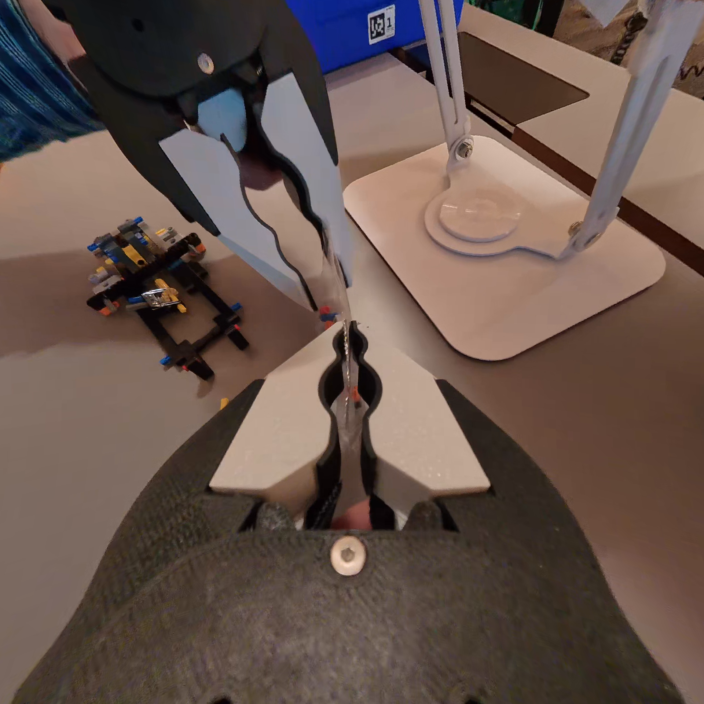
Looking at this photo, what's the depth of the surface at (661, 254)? It's 20.7 cm away.
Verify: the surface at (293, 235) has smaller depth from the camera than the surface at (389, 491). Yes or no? no
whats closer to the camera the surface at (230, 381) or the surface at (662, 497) That's the surface at (662, 497).
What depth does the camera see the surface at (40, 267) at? Close to 30.0 cm.
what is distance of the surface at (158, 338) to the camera Around 22.6 cm.
